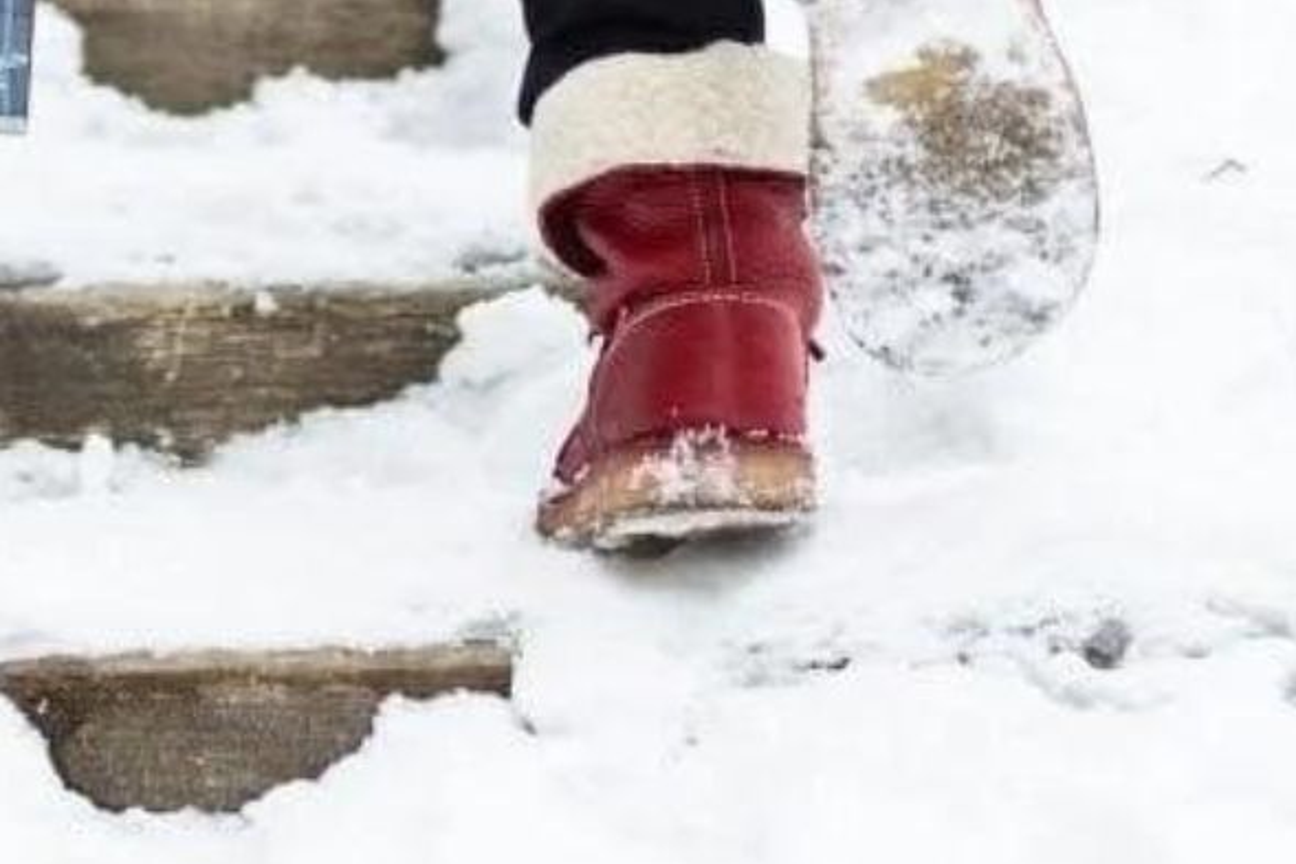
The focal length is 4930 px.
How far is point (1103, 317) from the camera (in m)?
2.480
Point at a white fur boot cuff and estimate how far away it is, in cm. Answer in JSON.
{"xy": [670, 115], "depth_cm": 219.3}
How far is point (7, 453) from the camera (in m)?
2.442
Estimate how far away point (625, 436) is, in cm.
219.2
